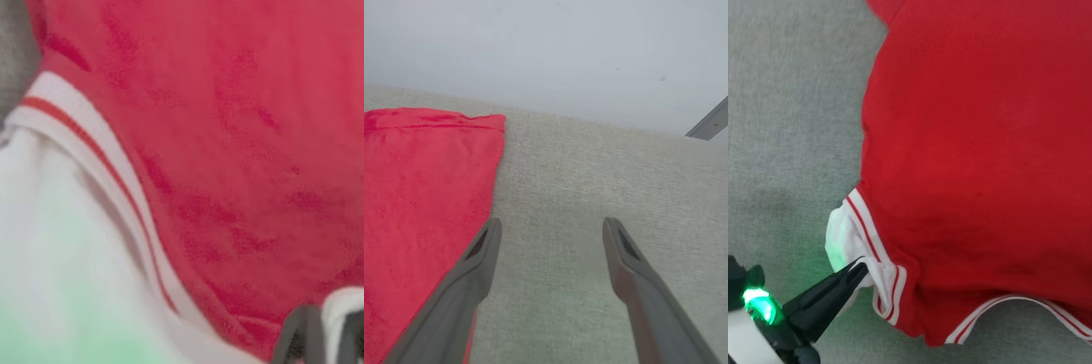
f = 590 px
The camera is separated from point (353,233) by 17.3 cm.
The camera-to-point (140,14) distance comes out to 17.5 cm.
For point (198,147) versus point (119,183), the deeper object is point (198,147).
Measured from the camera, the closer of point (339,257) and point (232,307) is point (232,307).
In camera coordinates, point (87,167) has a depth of 13.0 cm.
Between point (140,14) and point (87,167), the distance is 6.3 cm.
